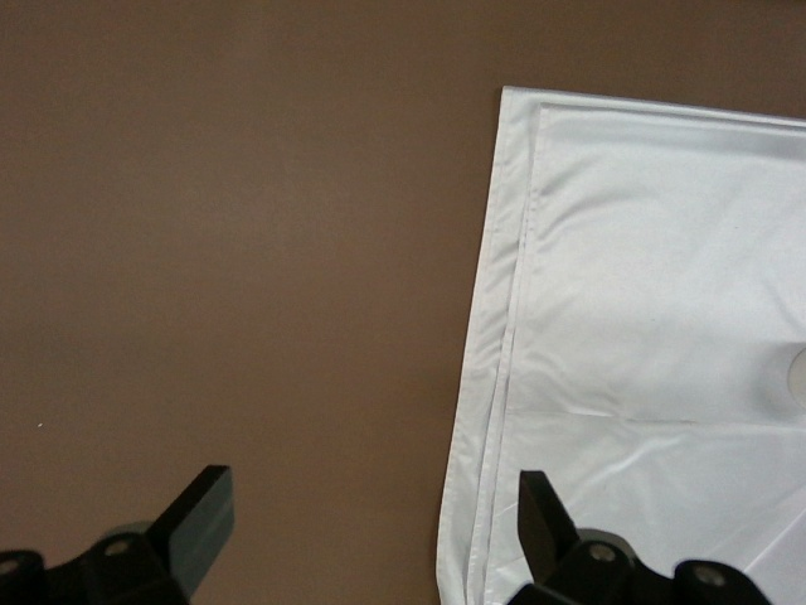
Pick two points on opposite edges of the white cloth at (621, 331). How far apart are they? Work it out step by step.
Physical span ≈ 51.9 cm
Endpoints: (621, 100), (621, 535)
Apparent span = 535 - 100 = 435 px
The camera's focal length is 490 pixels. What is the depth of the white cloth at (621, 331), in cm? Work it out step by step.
Distance from the camera = focal length · physical span / apparent span = 490 · 51.9 / 435 = 58.5 cm
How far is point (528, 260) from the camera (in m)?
0.569
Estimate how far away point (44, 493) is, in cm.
61.2
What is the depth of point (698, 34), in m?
0.541
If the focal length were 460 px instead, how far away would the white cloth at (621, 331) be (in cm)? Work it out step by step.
Distance from the camera = focal length · physical span / apparent span = 460 · 51.9 / 435 = 54.9 cm
